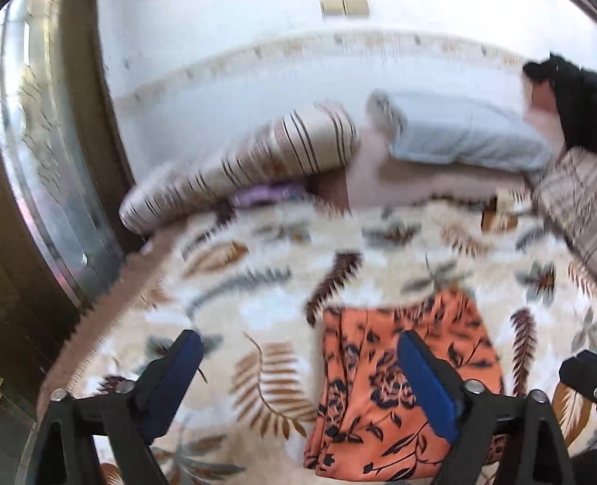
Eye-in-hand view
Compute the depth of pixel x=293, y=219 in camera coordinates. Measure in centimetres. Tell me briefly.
The z-distance from the camera to pixel x=293, y=219 is 70.3 cm.
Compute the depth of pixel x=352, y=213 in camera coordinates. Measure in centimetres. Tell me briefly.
The z-distance from the camera to pixel x=352, y=213 is 70.7 cm.
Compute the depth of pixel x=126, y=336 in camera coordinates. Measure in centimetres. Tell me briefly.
The z-distance from the camera to pixel x=126, y=336 is 40.7 cm.
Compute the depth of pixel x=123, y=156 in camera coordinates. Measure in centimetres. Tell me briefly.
The z-distance from the camera to pixel x=123, y=156 is 95.6 cm.
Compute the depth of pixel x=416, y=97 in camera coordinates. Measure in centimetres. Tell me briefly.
The z-distance from the camera to pixel x=416, y=97 is 72.6 cm.
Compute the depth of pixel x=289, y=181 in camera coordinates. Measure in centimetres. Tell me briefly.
The z-distance from the camera to pixel x=289, y=181 is 72.2 cm.
